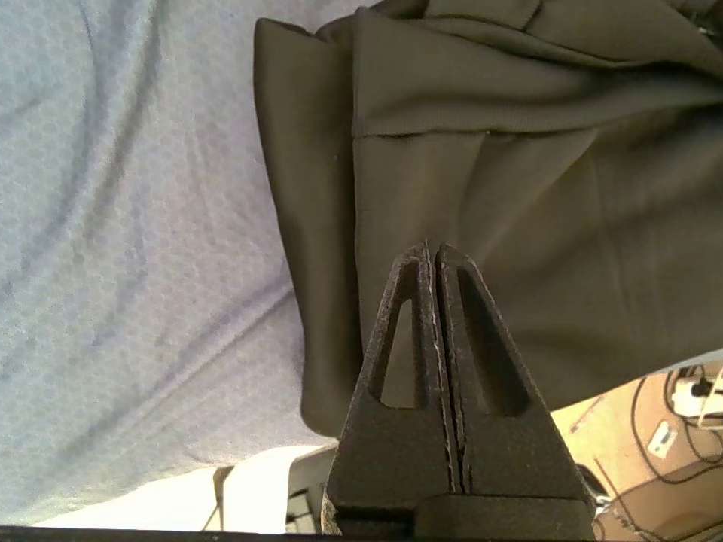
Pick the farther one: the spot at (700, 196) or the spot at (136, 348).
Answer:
I think the spot at (700, 196).
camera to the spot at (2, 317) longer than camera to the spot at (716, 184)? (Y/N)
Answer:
N
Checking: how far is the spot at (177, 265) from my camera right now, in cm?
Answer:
I'd estimate 28.8 centimeters.
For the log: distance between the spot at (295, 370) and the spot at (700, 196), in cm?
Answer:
Looks like 31.1 centimeters.
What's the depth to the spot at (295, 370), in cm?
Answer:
32.1 centimeters.
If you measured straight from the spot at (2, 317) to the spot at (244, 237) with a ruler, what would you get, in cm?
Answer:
Looks like 13.1 centimeters.
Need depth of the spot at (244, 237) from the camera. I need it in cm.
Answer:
It's about 29.9 centimeters away.
